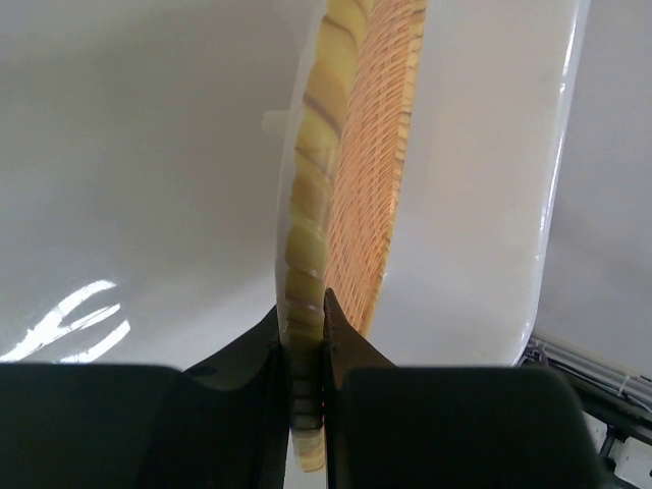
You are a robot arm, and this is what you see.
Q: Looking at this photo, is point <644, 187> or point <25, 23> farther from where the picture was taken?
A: Point <644, 187>.
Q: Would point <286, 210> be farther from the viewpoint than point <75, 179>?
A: No.
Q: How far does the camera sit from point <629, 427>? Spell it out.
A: Sixty-seven centimetres.
